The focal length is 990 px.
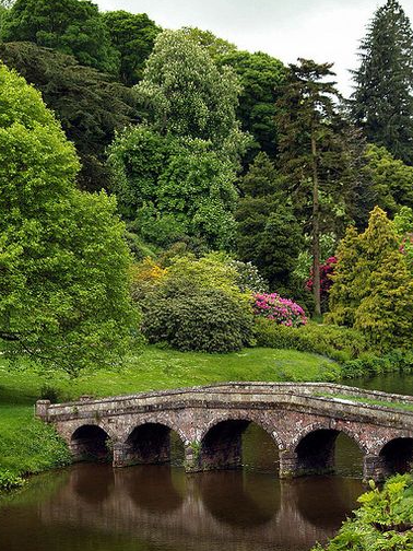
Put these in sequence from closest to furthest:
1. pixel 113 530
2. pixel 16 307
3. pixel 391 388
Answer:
pixel 113 530
pixel 16 307
pixel 391 388

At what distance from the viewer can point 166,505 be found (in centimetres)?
3811

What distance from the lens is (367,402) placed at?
39.2m

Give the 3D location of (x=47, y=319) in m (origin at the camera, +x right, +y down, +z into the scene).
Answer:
(-7.01, 1.95, 43.55)

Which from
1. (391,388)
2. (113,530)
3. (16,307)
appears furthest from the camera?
(391,388)

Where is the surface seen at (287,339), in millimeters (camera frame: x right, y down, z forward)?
(5830, 4579, 70876)

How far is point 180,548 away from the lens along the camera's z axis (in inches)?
1268

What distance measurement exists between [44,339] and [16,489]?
26.7ft

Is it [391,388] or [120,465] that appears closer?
[120,465]

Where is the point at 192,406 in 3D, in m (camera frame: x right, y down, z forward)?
(-0.60, 5.72, 43.31)

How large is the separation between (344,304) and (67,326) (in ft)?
118

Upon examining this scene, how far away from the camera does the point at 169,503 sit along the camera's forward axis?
3839cm

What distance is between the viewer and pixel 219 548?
105 ft

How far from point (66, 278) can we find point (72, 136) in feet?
91.7

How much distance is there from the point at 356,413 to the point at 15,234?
1668 centimetres

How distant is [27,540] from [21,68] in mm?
39740

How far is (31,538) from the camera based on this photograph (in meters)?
33.4

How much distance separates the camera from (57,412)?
45475 mm

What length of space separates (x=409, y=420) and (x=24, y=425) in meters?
17.4

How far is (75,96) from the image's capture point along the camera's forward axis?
71.6 m

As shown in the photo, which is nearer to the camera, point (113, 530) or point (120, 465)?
point (113, 530)

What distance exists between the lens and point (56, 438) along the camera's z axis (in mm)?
45056

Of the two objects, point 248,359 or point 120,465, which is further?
point 248,359
